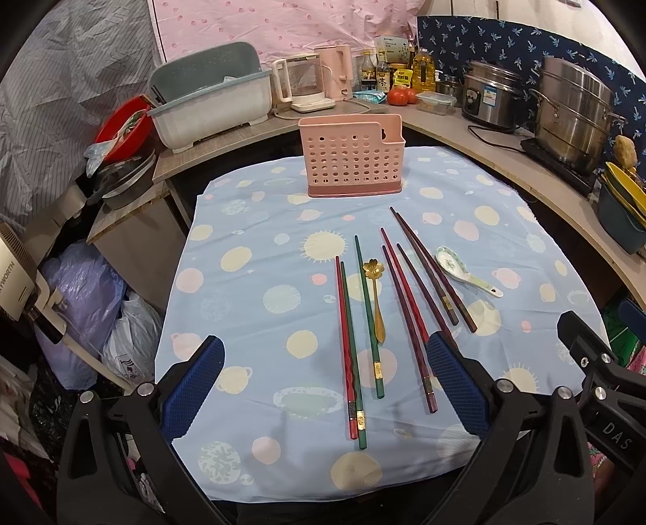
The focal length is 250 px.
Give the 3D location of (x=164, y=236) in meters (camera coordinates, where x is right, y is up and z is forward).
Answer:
(-0.542, 0.089, 0.722)

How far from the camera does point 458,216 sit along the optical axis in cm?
39.9

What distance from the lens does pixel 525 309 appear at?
10.10 inches

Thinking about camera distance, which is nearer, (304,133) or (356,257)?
(356,257)

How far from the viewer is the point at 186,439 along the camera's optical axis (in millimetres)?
190

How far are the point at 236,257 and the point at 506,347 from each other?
404 millimetres

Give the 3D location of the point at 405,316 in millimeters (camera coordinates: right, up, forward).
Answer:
(98, -65, 279)

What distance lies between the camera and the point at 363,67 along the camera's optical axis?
0.970m

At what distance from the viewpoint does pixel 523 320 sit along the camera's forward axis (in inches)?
9.74

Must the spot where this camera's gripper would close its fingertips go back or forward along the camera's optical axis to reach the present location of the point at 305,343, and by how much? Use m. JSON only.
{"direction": "forward", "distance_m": 0.141}

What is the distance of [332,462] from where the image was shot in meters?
0.179

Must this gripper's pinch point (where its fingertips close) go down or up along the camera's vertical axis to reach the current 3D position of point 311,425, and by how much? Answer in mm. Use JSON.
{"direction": "down", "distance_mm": 127}

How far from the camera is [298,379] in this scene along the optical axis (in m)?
0.243

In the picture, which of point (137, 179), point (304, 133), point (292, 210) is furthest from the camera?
point (137, 179)

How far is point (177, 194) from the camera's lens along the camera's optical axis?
0.661 metres

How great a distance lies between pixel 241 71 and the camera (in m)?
0.690

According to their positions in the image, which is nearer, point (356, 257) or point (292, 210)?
point (356, 257)

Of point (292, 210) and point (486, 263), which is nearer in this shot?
point (486, 263)

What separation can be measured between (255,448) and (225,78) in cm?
99.9

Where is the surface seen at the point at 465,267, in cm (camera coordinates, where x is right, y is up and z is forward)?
(20.6, -0.8, 31.9)

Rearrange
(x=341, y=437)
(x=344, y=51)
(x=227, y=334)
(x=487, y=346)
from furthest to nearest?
(x=344, y=51) → (x=227, y=334) → (x=487, y=346) → (x=341, y=437)

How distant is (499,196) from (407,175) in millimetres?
222

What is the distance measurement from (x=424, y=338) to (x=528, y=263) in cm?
24.9

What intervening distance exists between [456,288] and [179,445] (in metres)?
0.395

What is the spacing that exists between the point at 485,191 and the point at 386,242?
0.307 m

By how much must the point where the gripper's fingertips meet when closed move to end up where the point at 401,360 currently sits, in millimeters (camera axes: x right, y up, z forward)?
(84, -72, 115)

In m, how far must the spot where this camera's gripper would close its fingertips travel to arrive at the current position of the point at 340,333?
0.155
